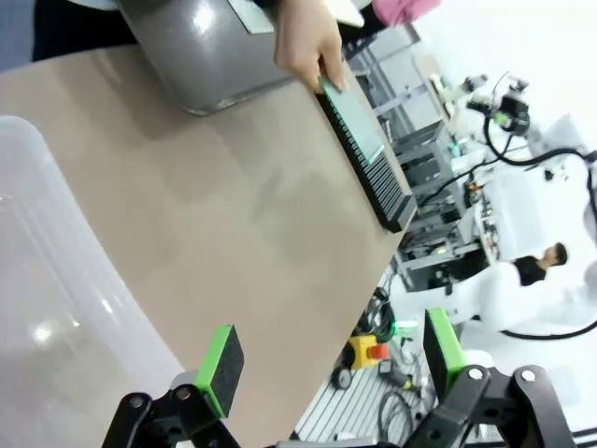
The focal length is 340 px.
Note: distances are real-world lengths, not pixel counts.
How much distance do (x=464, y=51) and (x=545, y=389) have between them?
427.6cm

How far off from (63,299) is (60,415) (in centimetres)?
11.5

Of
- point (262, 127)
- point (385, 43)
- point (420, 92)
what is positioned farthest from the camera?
point (385, 43)

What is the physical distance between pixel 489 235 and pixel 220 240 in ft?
8.387

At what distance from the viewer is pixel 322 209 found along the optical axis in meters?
0.645

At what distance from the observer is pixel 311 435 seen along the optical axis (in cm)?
62.9

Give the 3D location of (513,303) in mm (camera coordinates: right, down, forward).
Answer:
(549, 201, 729)

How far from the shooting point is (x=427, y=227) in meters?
2.742

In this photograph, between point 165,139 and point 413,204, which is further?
point 413,204

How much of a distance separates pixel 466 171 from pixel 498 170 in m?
0.383

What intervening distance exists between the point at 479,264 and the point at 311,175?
2.600 metres

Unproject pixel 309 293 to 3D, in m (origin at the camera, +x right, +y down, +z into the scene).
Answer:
(0.018, 0.114, 0.550)

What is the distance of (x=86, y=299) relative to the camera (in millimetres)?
272

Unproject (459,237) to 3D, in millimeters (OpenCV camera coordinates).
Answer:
(1356, 107, 2644)

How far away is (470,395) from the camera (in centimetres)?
7.9

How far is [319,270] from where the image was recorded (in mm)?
586

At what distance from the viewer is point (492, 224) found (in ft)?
7.915

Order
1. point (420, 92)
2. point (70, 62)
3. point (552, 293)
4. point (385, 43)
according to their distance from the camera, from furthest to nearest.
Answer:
point (385, 43) > point (420, 92) > point (552, 293) > point (70, 62)

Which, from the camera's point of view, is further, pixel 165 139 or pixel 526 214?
pixel 526 214

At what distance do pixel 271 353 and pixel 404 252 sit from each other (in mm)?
2739

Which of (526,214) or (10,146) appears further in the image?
(526,214)

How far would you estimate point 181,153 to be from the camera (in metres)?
0.433

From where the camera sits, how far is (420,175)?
8.737ft
